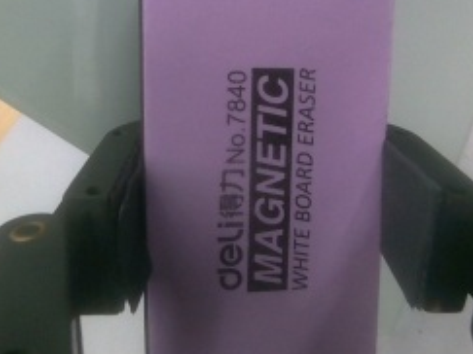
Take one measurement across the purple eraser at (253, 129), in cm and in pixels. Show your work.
Actual span ≈ 4.9 cm
Opposite edges: (145, 129), (384, 129)
Apparent span = 384 - 145 = 239 px
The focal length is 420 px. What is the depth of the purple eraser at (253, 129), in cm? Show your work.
Depth = focal length * actual span / apparent span = 420 * 4.9 / 239 = 8.6 cm
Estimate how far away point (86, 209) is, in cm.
6.9
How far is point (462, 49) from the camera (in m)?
0.200
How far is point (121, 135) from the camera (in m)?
0.092
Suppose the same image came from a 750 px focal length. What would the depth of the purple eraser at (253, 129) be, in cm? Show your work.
Depth = focal length * actual span / apparent span = 750 * 4.9 / 239 = 15.4 cm
